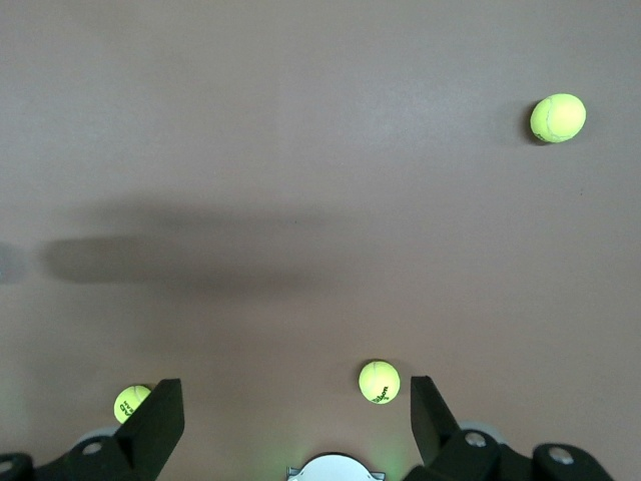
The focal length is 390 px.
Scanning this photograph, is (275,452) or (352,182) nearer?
(352,182)

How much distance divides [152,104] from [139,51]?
0.080 m

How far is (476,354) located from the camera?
2.187ft

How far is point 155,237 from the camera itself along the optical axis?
0.667 meters

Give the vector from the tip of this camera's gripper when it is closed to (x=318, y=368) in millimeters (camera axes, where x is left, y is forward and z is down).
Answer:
(-4, 533, 167)

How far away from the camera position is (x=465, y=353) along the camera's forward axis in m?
0.668

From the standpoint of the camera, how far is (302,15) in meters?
0.569

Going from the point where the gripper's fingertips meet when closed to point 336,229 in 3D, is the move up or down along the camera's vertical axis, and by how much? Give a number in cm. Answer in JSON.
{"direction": "up", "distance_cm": 8.0}

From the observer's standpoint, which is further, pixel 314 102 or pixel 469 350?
pixel 469 350

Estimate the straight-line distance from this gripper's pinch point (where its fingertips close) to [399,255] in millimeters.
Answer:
496

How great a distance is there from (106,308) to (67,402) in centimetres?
23.0

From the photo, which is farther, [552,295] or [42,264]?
[42,264]

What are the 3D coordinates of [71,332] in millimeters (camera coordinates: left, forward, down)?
(473, 722, 169)

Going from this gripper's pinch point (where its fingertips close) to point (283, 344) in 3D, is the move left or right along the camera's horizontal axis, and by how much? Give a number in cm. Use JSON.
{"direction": "left", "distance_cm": 5.9}

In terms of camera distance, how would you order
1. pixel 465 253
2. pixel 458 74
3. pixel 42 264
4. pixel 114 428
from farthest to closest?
1. pixel 114 428
2. pixel 42 264
3. pixel 465 253
4. pixel 458 74

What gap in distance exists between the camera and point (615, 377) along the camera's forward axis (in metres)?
0.656

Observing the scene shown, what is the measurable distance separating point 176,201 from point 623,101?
70.3 cm

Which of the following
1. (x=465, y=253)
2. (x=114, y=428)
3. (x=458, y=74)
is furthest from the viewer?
(x=114, y=428)

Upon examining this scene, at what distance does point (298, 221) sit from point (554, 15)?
47.6 centimetres

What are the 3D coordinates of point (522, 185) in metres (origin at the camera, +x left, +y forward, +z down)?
(-0.310, 0.599, -0.087)

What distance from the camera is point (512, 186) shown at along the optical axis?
1.970ft

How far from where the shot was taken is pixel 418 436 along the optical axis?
14.3 centimetres

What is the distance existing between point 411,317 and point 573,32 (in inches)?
19.17

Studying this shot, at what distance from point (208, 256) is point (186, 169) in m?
0.148

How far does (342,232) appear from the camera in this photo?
2.095ft

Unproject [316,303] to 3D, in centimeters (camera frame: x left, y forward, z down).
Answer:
(1.0, 66.9, 10.5)

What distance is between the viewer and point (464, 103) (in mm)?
579
